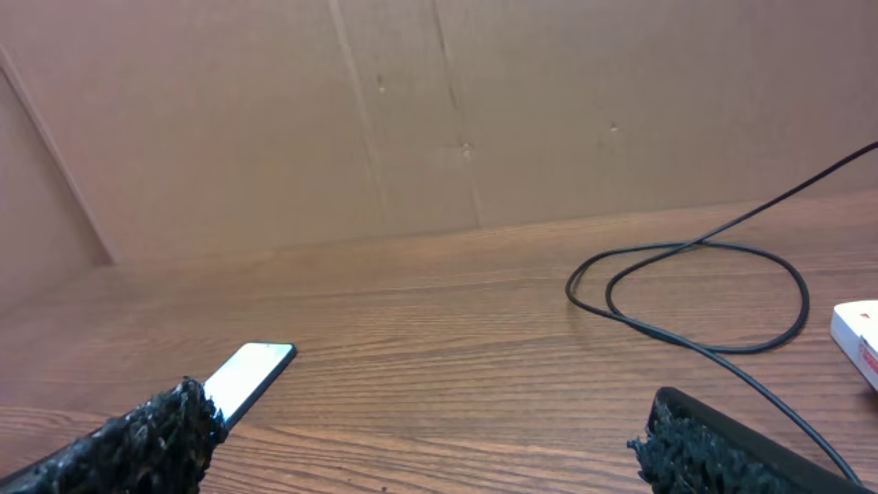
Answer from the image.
Align with the white adapter at <855, 320>: left or right? Tell me briefly. right
Is the gripper going to be short of the white adapter at <855, 320> even after moving 0.079 meters in the direction it points? Yes or no? yes
Straight-line distance, gripper fingertips to the phone at <239, 382> (m)? A rough figure will do. Answer in a sentence. It measures 0.41 meters.
